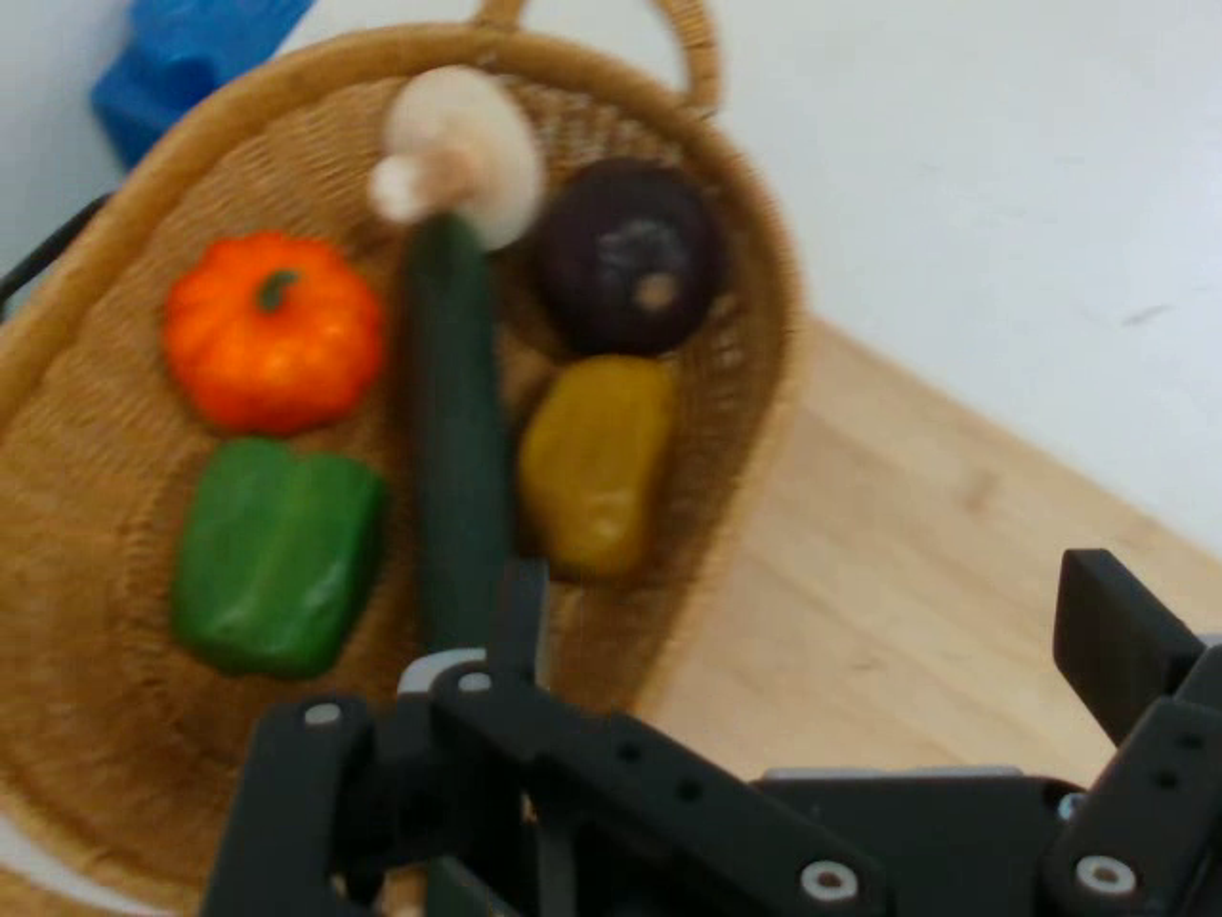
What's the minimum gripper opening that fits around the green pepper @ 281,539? That'd be about 6.9 centimetres.
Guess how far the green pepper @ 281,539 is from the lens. Looks like 39.3 centimetres.
